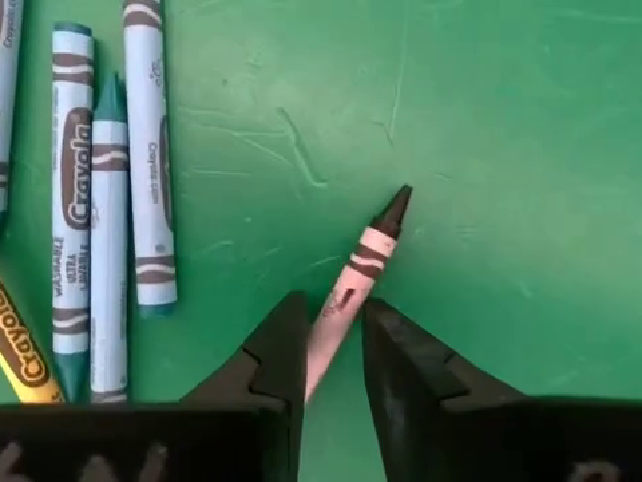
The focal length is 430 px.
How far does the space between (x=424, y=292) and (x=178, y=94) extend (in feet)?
0.25

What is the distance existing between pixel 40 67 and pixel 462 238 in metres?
0.11

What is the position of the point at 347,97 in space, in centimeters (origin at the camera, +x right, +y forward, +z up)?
(0.6, 10.3, 3.4)

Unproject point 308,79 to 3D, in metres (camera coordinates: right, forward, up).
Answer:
(-0.003, 0.102, 0.038)

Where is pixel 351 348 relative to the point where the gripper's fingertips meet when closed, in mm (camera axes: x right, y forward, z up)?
(5, -3, -7)

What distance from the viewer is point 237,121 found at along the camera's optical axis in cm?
10.2

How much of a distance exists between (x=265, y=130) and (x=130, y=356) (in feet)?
0.21

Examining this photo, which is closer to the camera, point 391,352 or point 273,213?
point 391,352

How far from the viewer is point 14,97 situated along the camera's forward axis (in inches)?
3.86

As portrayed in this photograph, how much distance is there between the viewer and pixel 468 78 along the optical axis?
0.341 feet

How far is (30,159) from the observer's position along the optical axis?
0.10 metres

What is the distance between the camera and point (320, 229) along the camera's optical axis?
10.4 centimetres

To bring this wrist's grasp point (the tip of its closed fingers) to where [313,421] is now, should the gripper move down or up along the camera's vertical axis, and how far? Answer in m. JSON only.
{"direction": "down", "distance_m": 0.025}

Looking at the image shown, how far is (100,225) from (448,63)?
88 mm

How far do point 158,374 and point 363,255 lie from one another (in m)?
0.06

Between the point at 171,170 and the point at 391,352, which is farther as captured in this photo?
the point at 171,170

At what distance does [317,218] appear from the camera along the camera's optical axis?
0.342 ft

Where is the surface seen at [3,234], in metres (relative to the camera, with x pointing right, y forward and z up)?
(-0.079, 0.101, 0.002)

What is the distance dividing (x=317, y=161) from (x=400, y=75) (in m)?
0.03

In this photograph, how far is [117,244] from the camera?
0.10m

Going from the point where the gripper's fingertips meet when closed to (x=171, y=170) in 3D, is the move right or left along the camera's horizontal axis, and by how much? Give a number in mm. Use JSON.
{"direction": "left", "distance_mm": 38}

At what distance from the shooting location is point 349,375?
0.350 feet

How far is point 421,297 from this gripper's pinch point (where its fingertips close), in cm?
2.3

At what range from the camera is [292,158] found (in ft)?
0.34
